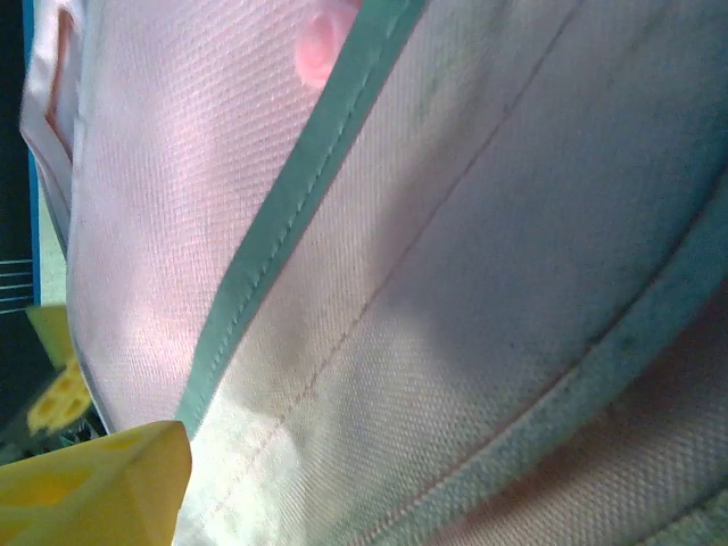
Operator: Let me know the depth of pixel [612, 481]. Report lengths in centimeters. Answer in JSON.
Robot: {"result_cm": 7.4}
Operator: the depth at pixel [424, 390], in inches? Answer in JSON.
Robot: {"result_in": 3.4}
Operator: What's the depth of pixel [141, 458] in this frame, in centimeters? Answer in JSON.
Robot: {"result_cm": 7.6}
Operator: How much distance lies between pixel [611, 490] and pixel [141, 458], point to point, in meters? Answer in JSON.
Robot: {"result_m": 0.080}
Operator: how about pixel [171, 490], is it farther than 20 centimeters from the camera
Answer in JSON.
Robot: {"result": false}
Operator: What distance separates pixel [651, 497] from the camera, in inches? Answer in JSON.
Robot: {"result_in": 2.5}
